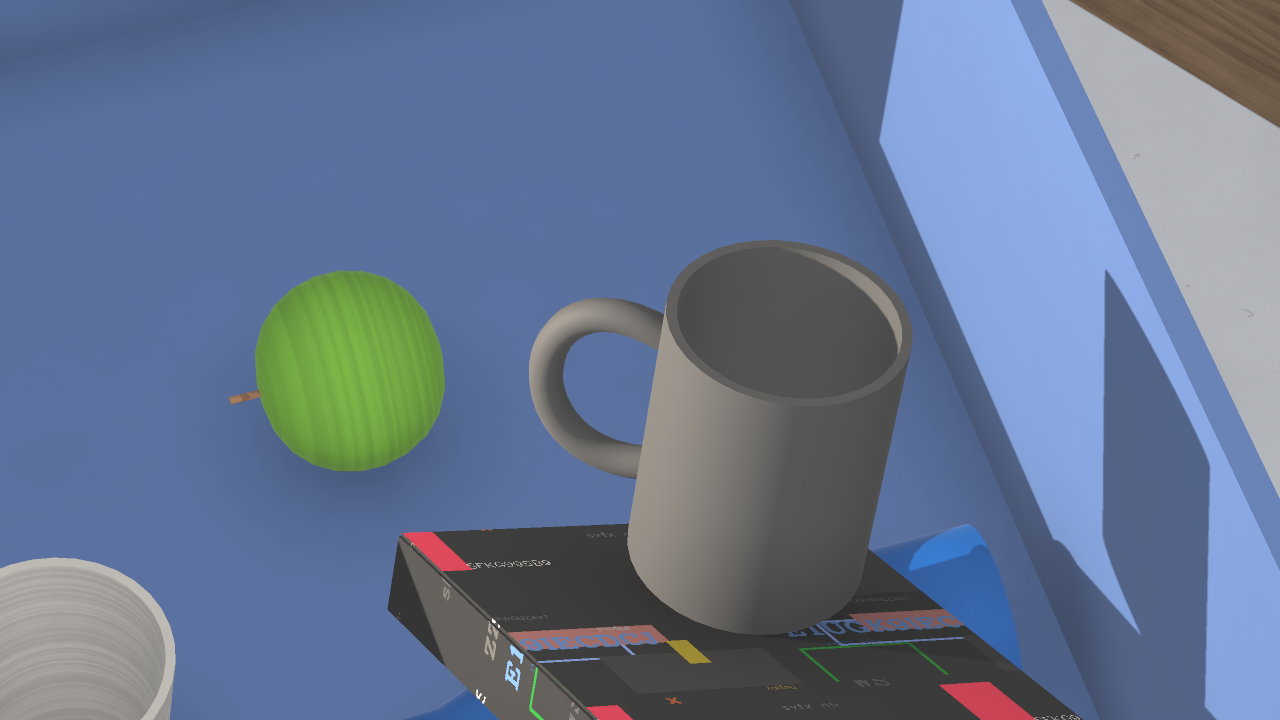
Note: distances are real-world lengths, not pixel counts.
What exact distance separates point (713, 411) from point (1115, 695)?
233 millimetres

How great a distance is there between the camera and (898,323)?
127.1cm

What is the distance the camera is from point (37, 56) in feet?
5.316

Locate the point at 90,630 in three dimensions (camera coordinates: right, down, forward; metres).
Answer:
(-0.171, 0.084, 1.412)

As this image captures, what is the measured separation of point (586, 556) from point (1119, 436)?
161 mm

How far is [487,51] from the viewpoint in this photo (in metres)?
1.619

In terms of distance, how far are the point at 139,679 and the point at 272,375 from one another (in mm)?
117

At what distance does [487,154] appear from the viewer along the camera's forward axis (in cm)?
159.0

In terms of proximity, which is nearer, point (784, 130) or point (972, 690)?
point (972, 690)

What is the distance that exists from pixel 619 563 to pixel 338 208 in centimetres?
28.7

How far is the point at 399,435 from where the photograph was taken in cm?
147.4

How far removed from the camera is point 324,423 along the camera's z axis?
4.808ft

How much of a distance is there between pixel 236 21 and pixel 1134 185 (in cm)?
32.6

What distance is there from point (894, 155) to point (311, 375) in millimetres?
217

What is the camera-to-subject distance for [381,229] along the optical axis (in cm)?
157.1

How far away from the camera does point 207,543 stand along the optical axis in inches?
58.74

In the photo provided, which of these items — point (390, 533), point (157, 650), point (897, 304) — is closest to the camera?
point (897, 304)

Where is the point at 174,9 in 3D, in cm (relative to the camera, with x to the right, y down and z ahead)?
(-16.6, -12.5, 162.3)

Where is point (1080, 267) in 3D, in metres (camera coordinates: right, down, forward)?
(0.130, -0.027, 1.338)

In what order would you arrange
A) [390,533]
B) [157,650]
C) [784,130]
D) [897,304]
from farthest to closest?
[784,130] → [390,533] → [157,650] → [897,304]

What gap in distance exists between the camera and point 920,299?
1.546 m

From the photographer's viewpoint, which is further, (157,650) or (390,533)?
(390,533)

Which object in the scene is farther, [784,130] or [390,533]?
[784,130]
